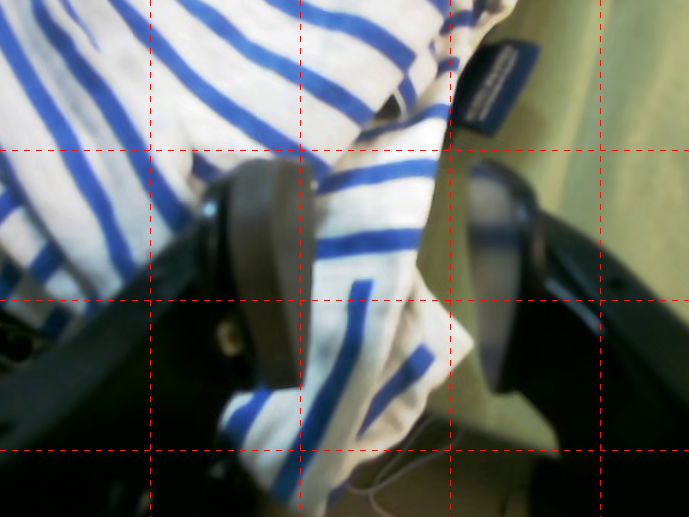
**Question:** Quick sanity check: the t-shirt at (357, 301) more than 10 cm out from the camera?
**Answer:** yes

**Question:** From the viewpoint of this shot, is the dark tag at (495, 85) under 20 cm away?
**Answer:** yes

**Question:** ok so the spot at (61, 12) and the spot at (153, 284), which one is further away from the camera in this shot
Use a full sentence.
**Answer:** Of the spot at (61, 12) and the spot at (153, 284), the one with the larger depth is the spot at (61, 12).

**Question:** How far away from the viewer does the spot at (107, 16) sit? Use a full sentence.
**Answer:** The camera sees the spot at (107, 16) at a depth of 15.8 cm.

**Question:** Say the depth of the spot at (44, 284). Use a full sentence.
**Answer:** The camera is separated from the spot at (44, 284) by 15.9 cm.

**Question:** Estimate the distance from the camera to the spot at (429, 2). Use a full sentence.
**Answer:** Looking through the camera, the spot at (429, 2) is about 13.9 cm away.

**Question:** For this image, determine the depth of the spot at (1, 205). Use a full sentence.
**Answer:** The distance between the lens and the spot at (1, 205) is 15.9 cm.

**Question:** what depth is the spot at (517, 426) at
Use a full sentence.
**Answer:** The depth of the spot at (517, 426) is 15.9 cm.

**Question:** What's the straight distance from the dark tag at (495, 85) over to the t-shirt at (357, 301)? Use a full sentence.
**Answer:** The segment joining the dark tag at (495, 85) and the t-shirt at (357, 301) has a length of 8.2 cm.

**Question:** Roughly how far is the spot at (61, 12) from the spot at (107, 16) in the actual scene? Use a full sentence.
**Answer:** The Euclidean distance from the spot at (61, 12) to the spot at (107, 16) measures 1.2 cm.

